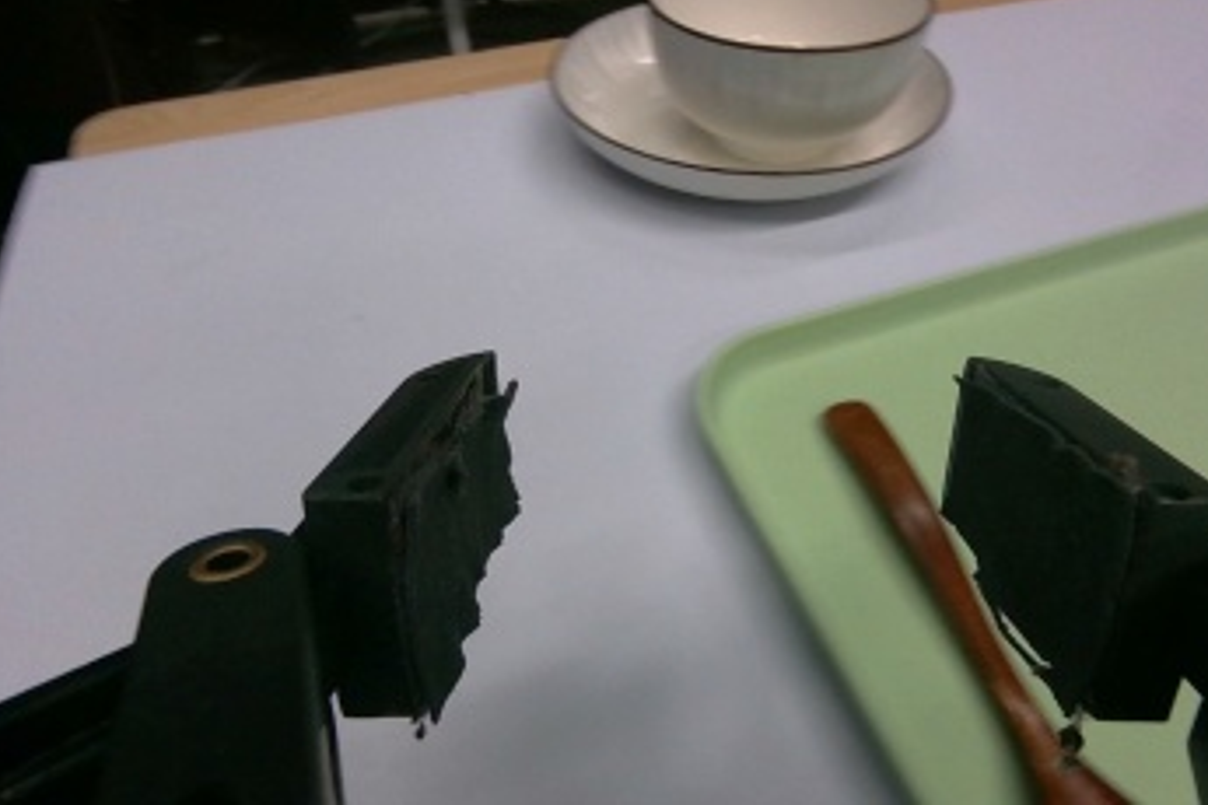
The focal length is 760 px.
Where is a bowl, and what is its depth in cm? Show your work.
Pixel: (824, 78)
Edge pixels: (660, 64), (915, 64)
Size in the image = 915 − 660 = 255 px
Actual size ≈ 10.1 cm
Distance from the camera = focal length × actual size ÷ size in the image = 760 × 10.1 ÷ 255 = 30.1 cm
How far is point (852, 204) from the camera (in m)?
0.331
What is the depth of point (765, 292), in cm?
29.0
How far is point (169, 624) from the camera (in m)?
0.061
